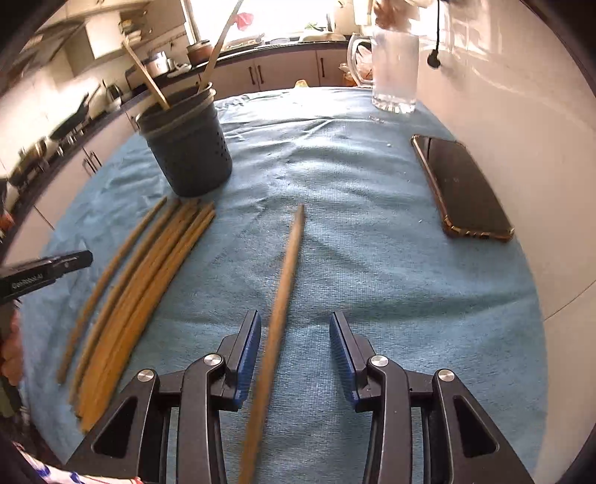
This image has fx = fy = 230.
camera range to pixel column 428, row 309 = 4.9 inches
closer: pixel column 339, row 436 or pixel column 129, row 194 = pixel column 339, row 436
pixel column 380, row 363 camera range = 2.8 inches
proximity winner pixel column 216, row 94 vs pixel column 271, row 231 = pixel column 271, row 231
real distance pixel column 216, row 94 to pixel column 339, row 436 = 65.3 inches
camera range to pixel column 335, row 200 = 7.4 inches
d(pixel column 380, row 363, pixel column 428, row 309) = 3.0 inches
